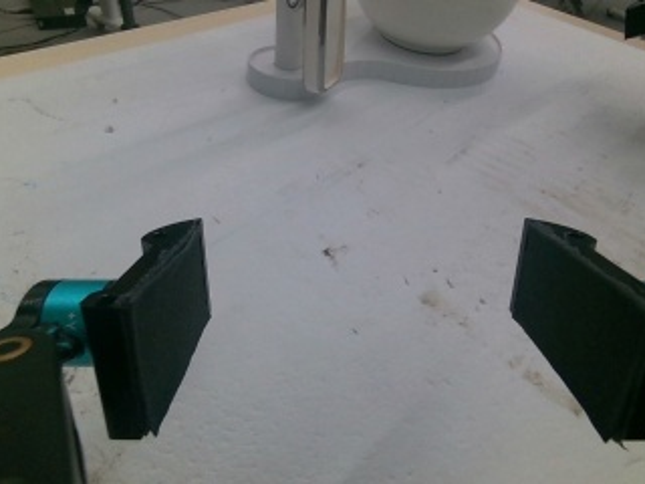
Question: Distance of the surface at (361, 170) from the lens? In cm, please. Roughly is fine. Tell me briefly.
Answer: It's about 26 cm away.

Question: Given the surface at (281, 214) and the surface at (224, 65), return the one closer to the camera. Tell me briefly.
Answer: The nearer one is the surface at (281, 214).

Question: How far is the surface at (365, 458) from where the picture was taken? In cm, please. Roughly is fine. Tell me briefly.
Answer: I'd estimate 14 cm.

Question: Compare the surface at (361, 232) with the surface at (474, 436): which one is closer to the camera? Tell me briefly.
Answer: That's the surface at (474, 436).

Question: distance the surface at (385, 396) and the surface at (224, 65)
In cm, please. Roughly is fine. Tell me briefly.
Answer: That's roughly 28 cm.

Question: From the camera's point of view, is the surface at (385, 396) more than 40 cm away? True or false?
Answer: False.

